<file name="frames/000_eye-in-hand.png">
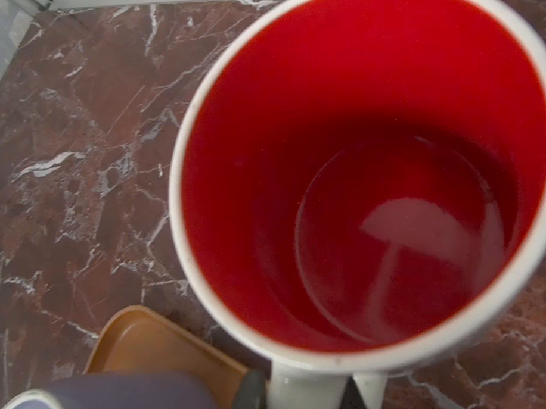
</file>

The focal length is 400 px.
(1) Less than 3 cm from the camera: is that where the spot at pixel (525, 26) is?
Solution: no
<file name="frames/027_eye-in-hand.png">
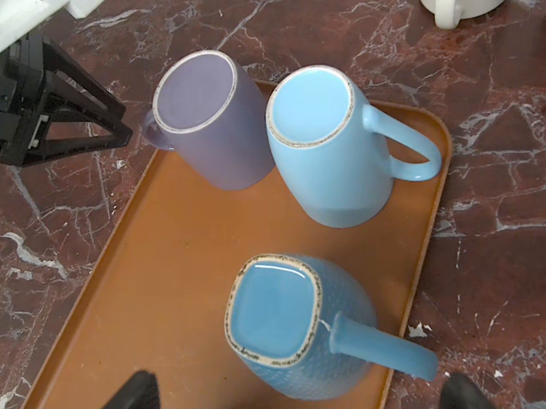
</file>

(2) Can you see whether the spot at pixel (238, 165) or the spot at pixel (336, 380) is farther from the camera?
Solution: the spot at pixel (238, 165)
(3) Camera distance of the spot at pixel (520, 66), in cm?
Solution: 31.4 cm
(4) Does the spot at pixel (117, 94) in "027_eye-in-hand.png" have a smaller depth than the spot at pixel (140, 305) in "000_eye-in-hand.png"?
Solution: no
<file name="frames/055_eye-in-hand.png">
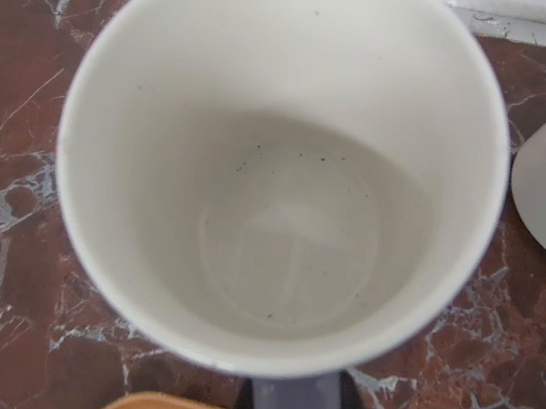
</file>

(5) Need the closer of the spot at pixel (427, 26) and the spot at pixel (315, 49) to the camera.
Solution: the spot at pixel (427, 26)
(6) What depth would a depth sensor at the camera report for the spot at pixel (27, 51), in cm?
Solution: 27.8 cm
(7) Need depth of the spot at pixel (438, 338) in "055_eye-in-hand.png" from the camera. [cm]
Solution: 21.4 cm
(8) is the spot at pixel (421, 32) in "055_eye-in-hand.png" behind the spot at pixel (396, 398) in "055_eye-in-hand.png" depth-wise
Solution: no
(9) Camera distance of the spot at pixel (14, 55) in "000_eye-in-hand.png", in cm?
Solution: 57.1 cm
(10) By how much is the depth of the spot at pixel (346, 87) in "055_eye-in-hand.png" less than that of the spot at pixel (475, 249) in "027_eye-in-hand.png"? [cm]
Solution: 17.2 cm
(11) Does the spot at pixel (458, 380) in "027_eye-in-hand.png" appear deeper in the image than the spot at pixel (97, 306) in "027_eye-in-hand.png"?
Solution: no
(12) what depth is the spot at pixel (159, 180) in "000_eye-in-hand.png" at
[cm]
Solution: 33.0 cm
